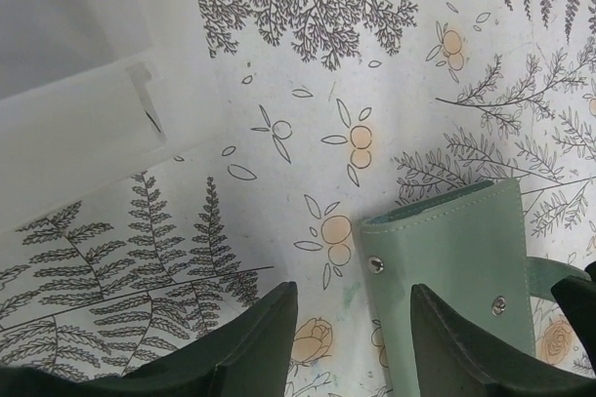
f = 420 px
(1) Still short of the small closing strap at (546, 270) after the jaws advance 2 cm straight ahead? Yes or no?
Solution: yes
(2) sideways move needed to align with the small closing strap at (546, 270) in cm? Tell me briefly.
Solution: Roughly 8.9 cm right for the small closing strap at (546, 270).
